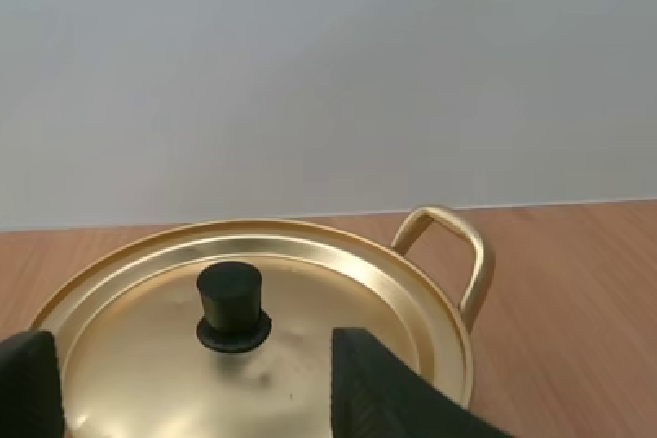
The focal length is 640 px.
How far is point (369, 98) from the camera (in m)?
0.408
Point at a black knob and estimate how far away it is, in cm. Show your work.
Pixel: (230, 303)
Opposite edges: (233, 261), (233, 354)
Size in the image = 354 - 261 = 93 px
Physical size: about 3.3 cm
Depth = focal length * physical size / size in the image = 640 * 3.3 / 93 = 22.7 cm
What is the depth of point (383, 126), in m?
0.418
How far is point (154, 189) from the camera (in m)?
0.432
